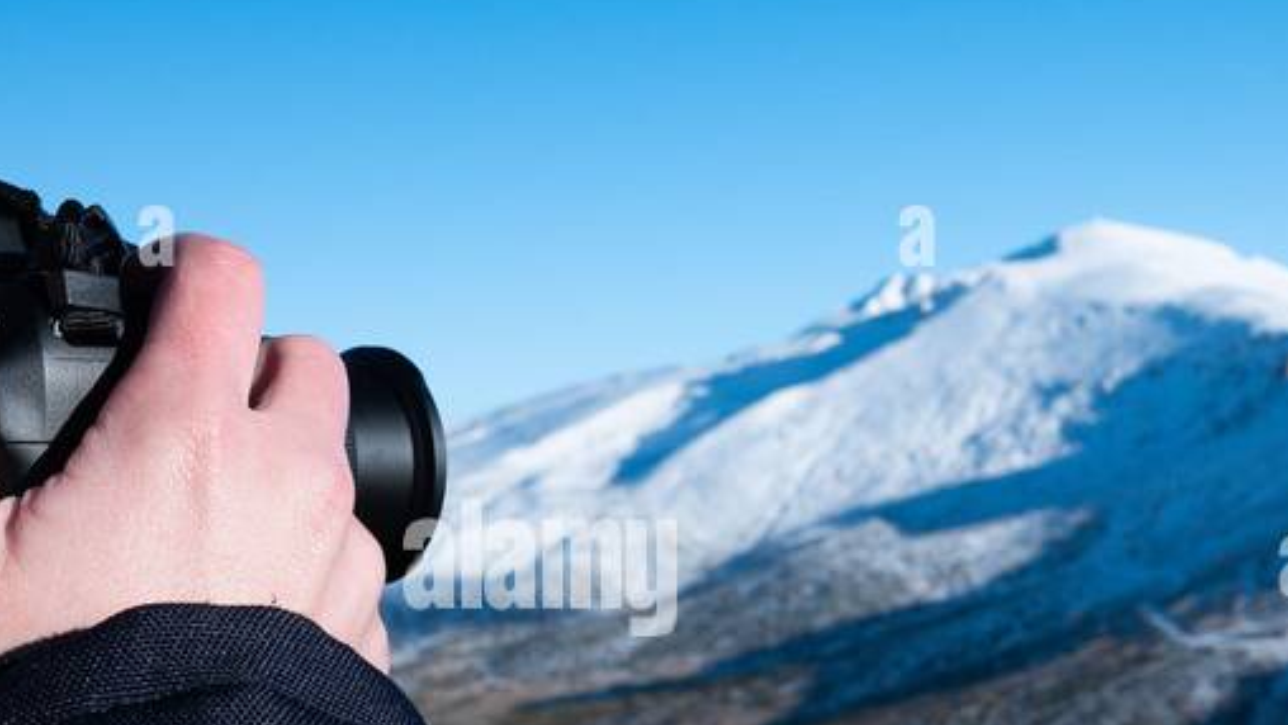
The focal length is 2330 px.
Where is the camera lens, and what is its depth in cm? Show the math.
Location: (394, 452)
Opposite edges: (379, 351), (409, 569)
Apparent size = sqrt((409 - 379)**2 + (569 - 351)**2) = 220 px
True size ~ 5.9 cm
Depth = focal length * true size / apparent size = 2330 * 5.9 / 220 = 62.5 cm
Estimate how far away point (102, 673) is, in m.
0.474
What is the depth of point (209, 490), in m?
0.505
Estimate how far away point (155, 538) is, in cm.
49.7
